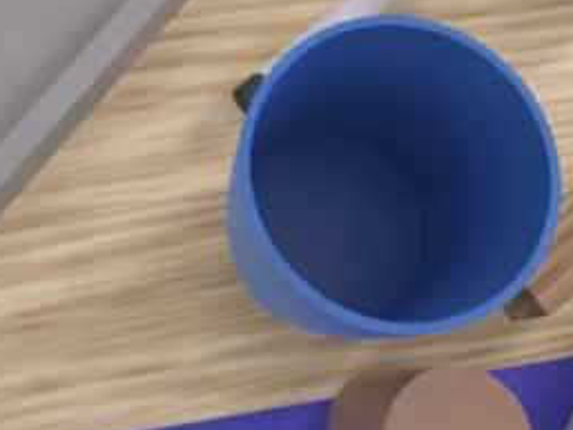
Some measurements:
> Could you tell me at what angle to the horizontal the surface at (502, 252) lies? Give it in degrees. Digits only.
89
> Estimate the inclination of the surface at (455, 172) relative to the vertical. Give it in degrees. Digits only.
4
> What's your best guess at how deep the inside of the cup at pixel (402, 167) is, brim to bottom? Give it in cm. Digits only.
7.1
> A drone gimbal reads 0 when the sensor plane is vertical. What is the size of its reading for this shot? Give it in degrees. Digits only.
76
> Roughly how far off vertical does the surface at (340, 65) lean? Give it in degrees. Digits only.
1
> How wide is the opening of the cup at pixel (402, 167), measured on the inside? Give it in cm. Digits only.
6.0
